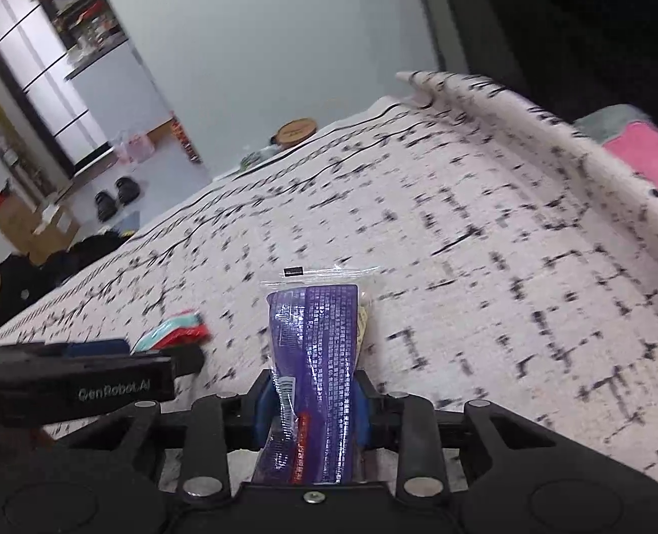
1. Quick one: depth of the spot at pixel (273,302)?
14.8 centimetres
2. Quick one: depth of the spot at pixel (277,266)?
23.6 centimetres
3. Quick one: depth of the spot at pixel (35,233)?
150.3 centimetres
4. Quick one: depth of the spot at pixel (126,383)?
13.4 centimetres
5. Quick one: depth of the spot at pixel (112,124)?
204.9 centimetres
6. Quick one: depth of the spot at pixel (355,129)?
33.1 centimetres
